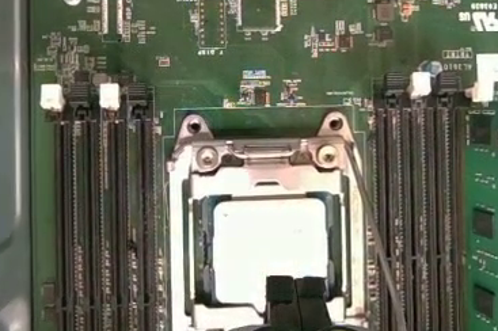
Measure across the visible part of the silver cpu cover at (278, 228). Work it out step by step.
Real span: about 7.6 cm
Edges: (170, 231), (364, 227)
Span in the image = sqrt((364 - 170)^2 + (231 - 227)^2) = 194 px
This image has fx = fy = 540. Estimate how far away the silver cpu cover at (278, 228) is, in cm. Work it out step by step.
Depth = focal length * real span / span in the image = 540 * 7.6 / 194 = 21.2 cm
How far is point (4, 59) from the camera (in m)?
0.19
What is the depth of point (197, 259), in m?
0.21
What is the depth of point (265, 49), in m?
0.21
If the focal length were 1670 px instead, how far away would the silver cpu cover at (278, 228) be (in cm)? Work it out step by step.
Depth = focal length * real span / span in the image = 1670 * 7.6 / 194 = 65.4 cm
